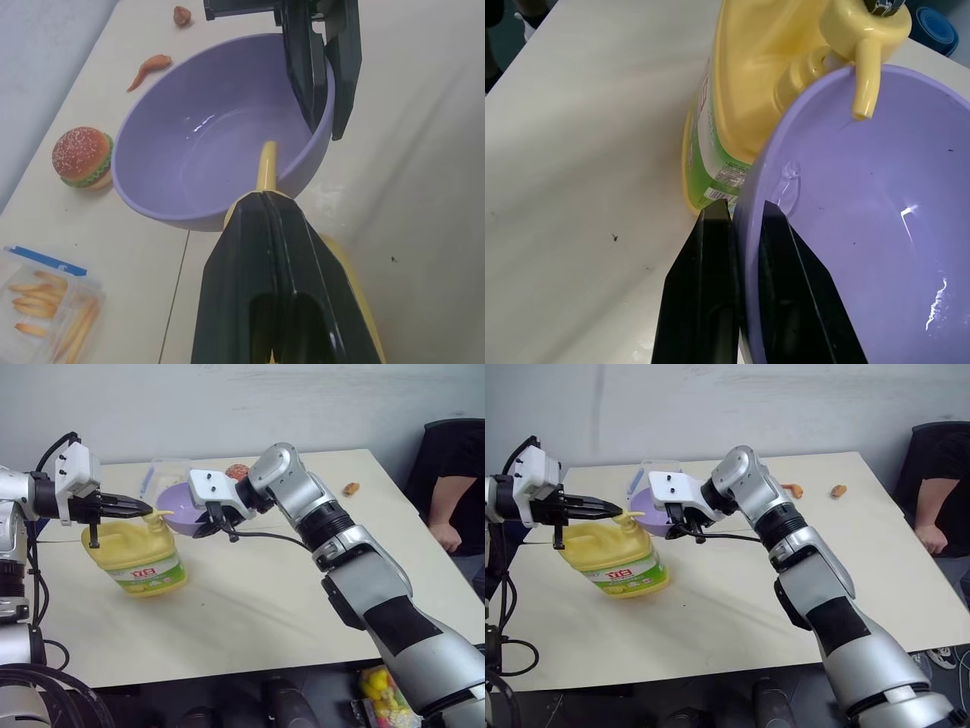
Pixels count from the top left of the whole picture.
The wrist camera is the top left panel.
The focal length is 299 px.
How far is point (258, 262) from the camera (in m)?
0.061
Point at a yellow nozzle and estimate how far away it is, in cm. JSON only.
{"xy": [266, 162], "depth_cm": 11.5}
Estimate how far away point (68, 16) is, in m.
0.609
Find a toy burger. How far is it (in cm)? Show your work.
Pixel: (82, 158)
Edges: (80, 187), (83, 127)
Size in the image = √((83 - 80)² + (187 - 127)²) = 60 px
Actual size ≈ 7.8 cm
Distance = focal length · actual size / size in the image = 299 · 7.8 / 60 = 38.9 cm
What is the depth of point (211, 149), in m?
0.202
